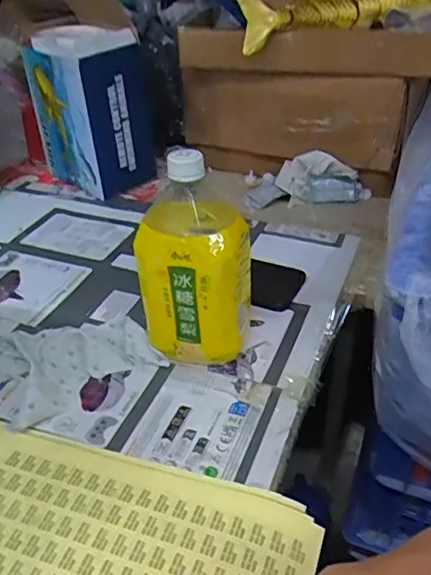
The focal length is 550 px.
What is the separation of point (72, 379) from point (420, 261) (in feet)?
1.15

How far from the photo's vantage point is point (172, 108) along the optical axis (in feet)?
3.12

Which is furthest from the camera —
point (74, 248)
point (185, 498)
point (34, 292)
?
point (74, 248)

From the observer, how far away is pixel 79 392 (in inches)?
20.71

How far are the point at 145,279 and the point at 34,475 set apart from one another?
18.9cm

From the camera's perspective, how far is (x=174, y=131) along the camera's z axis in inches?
38.37

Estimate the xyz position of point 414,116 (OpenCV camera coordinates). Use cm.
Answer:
(26.6, -22.9, 74.2)

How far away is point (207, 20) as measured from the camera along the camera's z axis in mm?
861

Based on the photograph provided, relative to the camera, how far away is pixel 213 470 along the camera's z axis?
0.45m

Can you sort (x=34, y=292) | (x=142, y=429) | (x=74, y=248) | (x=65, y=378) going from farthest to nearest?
(x=74, y=248) > (x=34, y=292) > (x=65, y=378) > (x=142, y=429)

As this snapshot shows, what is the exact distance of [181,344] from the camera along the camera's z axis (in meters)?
0.53

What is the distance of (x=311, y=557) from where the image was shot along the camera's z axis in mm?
390

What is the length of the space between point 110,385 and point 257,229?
345 mm

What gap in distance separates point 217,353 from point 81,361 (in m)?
0.14

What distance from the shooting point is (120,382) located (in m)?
0.54

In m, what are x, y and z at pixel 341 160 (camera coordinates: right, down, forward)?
(0.187, -0.188, 0.822)

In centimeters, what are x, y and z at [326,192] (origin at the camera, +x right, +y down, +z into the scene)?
(17.0, -14.4, 84.5)

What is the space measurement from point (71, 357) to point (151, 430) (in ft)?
0.41

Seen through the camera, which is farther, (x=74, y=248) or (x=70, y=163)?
(x=70, y=163)

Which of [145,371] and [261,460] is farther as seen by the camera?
[145,371]

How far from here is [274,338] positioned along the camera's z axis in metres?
0.57

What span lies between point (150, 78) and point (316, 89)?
0.32 meters

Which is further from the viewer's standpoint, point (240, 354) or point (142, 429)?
point (240, 354)
